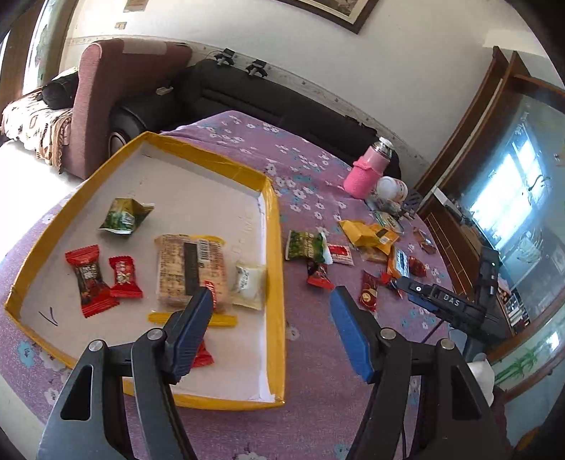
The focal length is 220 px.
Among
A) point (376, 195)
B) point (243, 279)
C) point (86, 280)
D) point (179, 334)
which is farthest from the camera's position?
point (376, 195)

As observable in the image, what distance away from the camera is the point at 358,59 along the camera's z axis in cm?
128.6

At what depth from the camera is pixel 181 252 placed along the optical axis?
0.662ft

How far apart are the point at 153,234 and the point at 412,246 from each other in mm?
637

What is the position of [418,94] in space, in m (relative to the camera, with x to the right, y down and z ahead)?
(1.192, -1.164, 1.359)

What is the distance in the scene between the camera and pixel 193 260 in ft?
0.664

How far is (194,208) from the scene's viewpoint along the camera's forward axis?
10.97 inches

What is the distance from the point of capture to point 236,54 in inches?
52.28

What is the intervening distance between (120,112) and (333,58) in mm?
1559

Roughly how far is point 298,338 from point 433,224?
1517mm

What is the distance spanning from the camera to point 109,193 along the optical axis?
0.208m

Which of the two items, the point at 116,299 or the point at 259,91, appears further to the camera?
the point at 259,91

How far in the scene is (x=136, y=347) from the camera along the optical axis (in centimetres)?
6.0

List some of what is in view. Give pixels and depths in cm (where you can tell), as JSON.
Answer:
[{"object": "red candy", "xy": [202, 355]}, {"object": "yellow tray", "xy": [272, 226], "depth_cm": 28.3}]

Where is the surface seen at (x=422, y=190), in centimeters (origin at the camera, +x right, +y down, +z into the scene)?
(121.3, -34.2, 160.7)

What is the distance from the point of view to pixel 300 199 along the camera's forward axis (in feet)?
1.452

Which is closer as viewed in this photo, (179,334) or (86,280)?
(179,334)

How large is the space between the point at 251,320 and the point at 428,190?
6.372ft
